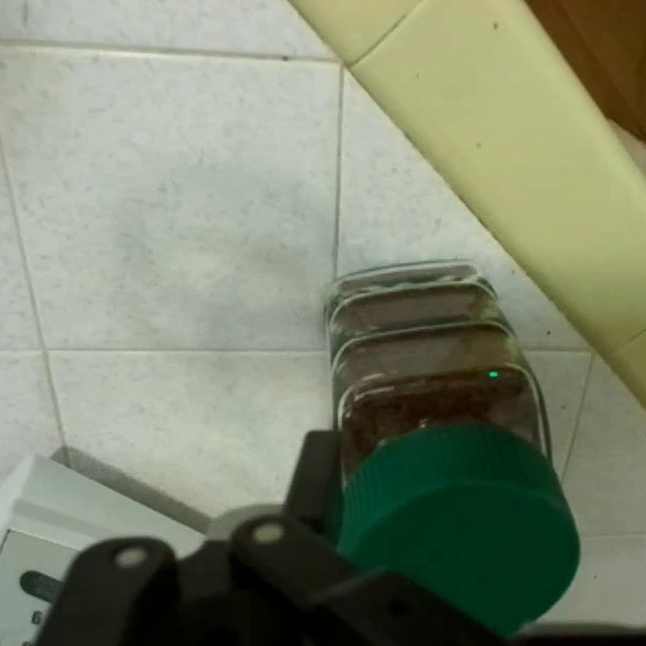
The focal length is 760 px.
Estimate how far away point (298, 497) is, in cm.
12.9
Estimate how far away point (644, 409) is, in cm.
33.2
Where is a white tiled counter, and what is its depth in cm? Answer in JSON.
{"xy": [176, 207], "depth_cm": 25.8}
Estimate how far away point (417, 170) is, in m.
0.261
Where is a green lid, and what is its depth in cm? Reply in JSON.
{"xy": [462, 530], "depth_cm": 19.7}
